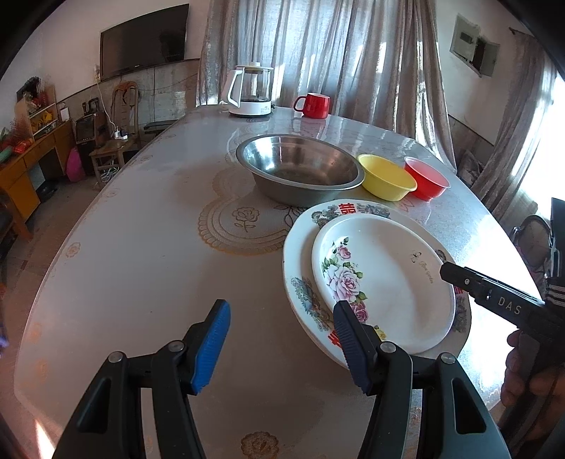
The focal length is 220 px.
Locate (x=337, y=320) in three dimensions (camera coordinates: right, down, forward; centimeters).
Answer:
(3.0, 3.9, 10.9)

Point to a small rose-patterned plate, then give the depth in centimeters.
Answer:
(385,279), 20.1 centimeters

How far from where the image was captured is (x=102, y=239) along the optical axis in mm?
199

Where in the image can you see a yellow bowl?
(387,177)

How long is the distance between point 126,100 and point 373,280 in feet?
7.802

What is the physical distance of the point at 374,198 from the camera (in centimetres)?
32.8

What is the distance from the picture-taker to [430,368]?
0.201ft

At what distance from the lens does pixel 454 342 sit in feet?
0.539

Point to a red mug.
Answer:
(314, 104)

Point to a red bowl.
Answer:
(427, 178)

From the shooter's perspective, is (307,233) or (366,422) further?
(307,233)

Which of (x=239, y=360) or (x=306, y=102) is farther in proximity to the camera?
(x=306, y=102)

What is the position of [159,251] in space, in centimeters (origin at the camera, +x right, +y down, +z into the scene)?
(-12.7, 0.6, 20.2)

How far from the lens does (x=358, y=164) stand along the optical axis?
28.8 centimetres

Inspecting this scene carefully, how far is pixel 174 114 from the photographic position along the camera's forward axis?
5.228ft

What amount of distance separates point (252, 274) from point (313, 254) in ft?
0.204

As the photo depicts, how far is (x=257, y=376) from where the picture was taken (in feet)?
0.456

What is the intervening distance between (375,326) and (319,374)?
0.062 metres

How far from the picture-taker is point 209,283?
18.7 centimetres

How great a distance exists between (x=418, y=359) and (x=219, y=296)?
0.516 feet

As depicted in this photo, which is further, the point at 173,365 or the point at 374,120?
the point at 374,120

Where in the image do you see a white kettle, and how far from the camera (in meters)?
(251, 90), 0.509 meters

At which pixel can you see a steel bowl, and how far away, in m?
[300, 173], 0.322 m
